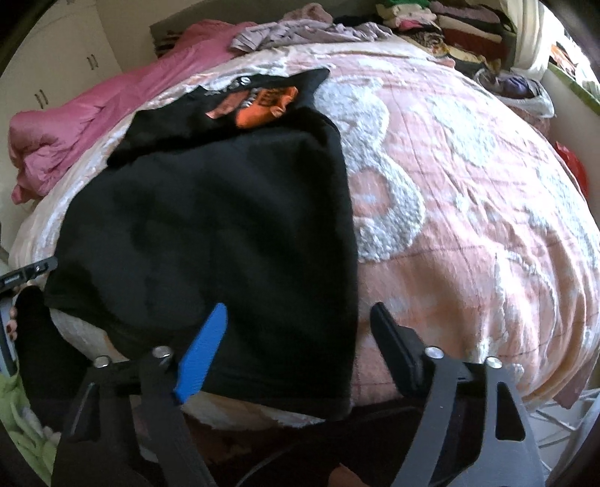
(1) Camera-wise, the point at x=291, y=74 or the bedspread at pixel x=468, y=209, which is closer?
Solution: Looks like the bedspread at pixel x=468, y=209.
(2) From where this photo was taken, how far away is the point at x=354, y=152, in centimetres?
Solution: About 17.9 centimetres.
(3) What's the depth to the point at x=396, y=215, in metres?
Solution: Roughly 0.144 metres from the viewpoint.
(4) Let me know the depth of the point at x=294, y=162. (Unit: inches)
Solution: I'd say 6.7 inches.
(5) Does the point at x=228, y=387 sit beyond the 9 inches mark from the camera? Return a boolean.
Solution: False
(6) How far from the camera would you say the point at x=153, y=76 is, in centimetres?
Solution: The depth is 65.0 centimetres.
